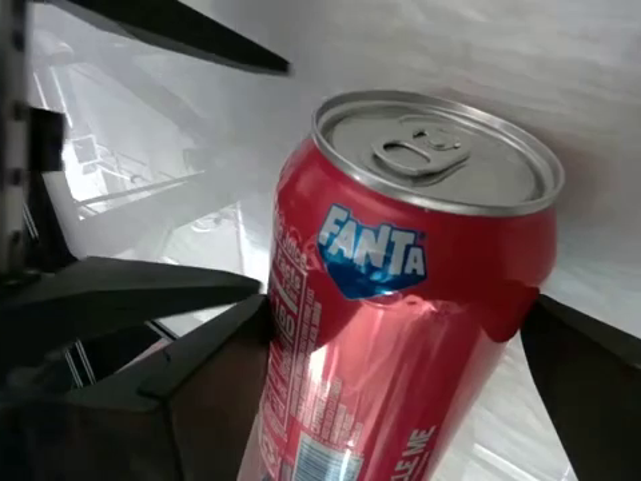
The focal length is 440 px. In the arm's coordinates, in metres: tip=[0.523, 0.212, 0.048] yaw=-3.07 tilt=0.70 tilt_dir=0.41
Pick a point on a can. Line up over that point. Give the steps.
Can: pixel (419, 182)
Spot straight below the gripper: (404, 315)
Gap right in the picture ≈ 0.006 m
Gap up in the picture ≈ 0.041 m
Picture right, in the arm's axes = (cos(yaw), sin(yaw)) = (cos(-3.07), sin(-3.07)) = (-0.997, -0.072)
Picture up, in the arm's axes = (-sin(yaw), cos(yaw)) = (0.072, -0.997)
Move = gap right × picture right + gap up × picture up = 0.006 × (-0.997, -0.072) + 0.041 × (0.072, -0.997) = (-0.003, -0.041) m
New position = tip + move = (0.523, 0.212) + (-0.003, -0.041) = (0.520, 0.171) m
Distance to move = √((-0.003)² + (-0.041)²) = 0.041 m
Lined up to begin with (within 0.02 m)? 0.041 ≥ 0.02, so no
